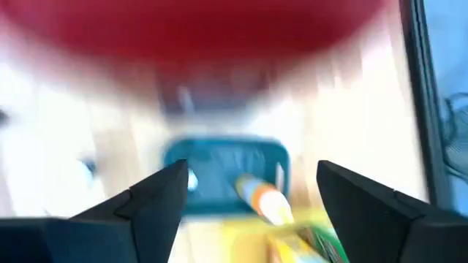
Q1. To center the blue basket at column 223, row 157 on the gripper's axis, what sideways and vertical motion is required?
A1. 2.5 cm left and 9.7 cm down

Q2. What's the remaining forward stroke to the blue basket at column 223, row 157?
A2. 20.5 cm

